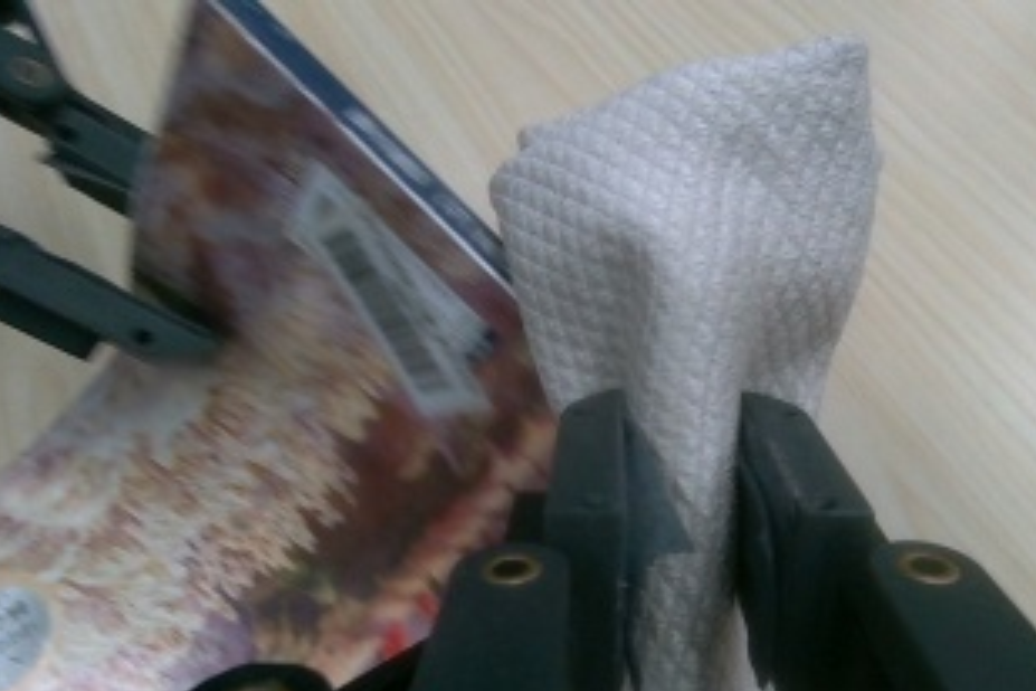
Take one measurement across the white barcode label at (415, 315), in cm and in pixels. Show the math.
Physical span ≈ 4.8 cm
Edge pixels: (309, 169), (482, 408)
Span in the image = √((482 − 309)² + (408 − 169)²) = 295 px
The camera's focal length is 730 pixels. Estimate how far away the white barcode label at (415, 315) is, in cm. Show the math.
Depth = focal length × physical span / span in the image = 730 × 4.8 / 295 = 11.9 cm
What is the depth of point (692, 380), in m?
0.09
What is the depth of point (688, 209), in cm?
9.3
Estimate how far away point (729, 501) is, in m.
0.09
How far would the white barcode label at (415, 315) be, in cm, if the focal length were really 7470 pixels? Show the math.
Depth = focal length × physical span / span in the image = 7470 × 4.8 / 295 = 121.5 cm
